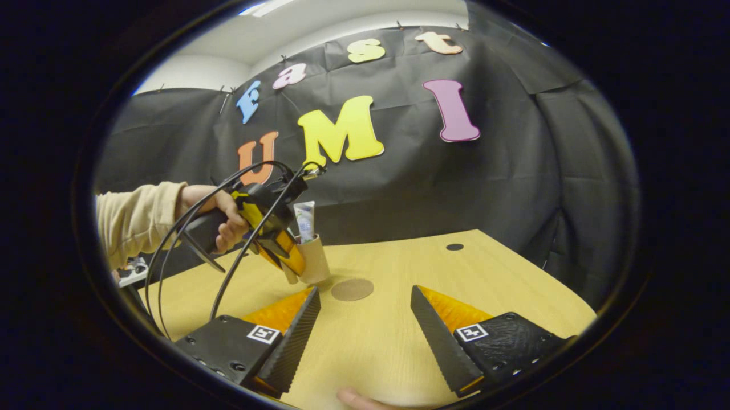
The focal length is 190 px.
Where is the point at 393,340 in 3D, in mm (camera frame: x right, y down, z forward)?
(38, 210, 195)

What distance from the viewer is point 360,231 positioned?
0.680 m

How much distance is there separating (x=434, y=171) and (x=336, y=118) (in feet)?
1.536

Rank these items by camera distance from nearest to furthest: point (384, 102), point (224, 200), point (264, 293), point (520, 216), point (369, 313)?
1. point (224, 200)
2. point (369, 313)
3. point (264, 293)
4. point (520, 216)
5. point (384, 102)

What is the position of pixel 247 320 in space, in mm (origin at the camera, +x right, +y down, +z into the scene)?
(-75, 79, 75)

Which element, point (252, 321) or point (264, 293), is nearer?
point (252, 321)

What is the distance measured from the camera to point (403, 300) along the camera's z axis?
11.53 inches

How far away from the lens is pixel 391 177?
0.619m

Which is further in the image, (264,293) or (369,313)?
(264,293)

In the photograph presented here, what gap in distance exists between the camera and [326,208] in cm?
69.7

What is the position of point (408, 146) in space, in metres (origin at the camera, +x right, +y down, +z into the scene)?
(0.144, -0.249, 0.586)

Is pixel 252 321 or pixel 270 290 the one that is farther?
pixel 270 290

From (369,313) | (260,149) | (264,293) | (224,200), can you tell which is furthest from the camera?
(260,149)

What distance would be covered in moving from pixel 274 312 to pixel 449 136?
663 millimetres

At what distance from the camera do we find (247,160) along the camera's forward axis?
0.826 m

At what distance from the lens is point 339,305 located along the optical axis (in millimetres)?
303

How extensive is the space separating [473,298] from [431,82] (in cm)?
78.9

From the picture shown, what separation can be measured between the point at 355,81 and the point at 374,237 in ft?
2.593

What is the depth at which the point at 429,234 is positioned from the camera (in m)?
0.624

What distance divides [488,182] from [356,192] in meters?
0.476

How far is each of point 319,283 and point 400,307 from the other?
0.705 ft

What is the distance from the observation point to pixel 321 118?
0.687m

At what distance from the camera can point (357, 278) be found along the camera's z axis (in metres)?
0.406
